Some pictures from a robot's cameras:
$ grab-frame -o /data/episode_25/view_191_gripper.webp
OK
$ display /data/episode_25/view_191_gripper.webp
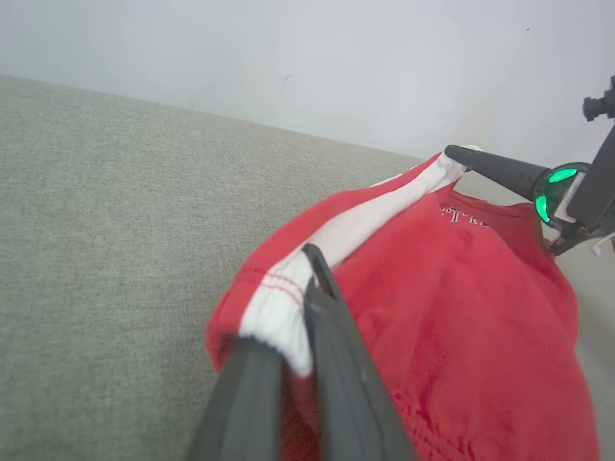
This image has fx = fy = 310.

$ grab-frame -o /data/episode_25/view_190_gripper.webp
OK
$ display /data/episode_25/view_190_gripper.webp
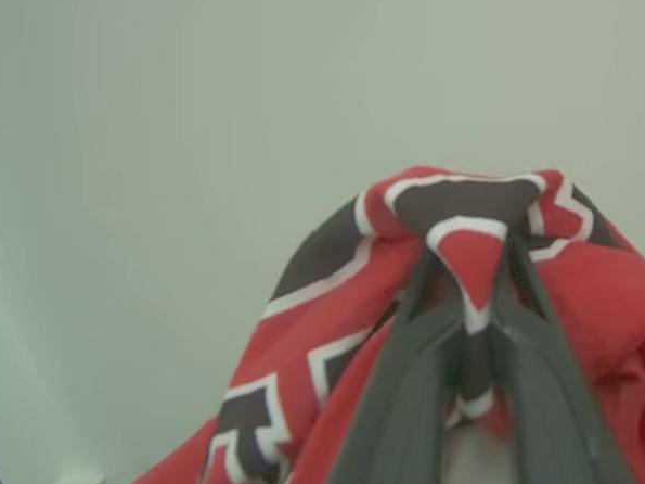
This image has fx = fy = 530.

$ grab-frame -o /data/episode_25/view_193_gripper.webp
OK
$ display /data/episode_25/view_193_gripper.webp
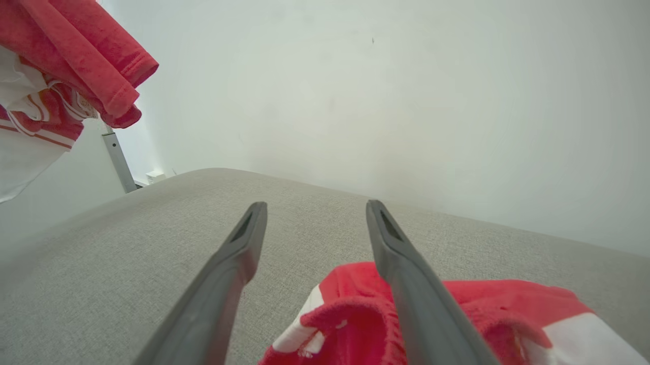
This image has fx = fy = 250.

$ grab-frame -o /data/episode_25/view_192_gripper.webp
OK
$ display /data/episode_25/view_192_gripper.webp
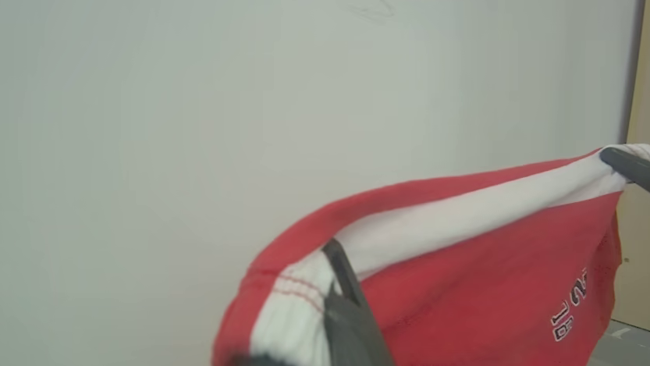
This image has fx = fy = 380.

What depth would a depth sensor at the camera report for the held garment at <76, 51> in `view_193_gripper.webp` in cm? 23.6 centimetres
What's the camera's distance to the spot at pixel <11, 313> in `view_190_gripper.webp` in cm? 86.9 centimetres
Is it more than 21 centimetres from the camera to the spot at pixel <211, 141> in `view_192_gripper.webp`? yes
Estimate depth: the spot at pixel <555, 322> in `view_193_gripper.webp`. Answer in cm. 11.3 centimetres
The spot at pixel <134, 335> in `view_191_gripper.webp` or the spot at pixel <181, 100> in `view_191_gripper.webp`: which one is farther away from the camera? the spot at pixel <181, 100> in `view_191_gripper.webp`
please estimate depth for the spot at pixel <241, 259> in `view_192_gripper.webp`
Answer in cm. 38.5 centimetres
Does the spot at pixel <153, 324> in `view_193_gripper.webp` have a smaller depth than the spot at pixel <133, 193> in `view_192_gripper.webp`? yes
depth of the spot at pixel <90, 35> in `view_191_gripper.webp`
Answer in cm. 33.6 centimetres
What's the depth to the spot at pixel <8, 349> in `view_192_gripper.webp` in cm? 24.7 centimetres
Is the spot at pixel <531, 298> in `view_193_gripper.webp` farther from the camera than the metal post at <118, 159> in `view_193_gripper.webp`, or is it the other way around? the metal post at <118, 159> in `view_193_gripper.webp`
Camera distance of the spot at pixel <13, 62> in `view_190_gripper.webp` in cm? 74.8 centimetres
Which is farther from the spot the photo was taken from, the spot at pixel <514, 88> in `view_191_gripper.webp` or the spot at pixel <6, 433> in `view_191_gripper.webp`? the spot at pixel <514, 88> in `view_191_gripper.webp`
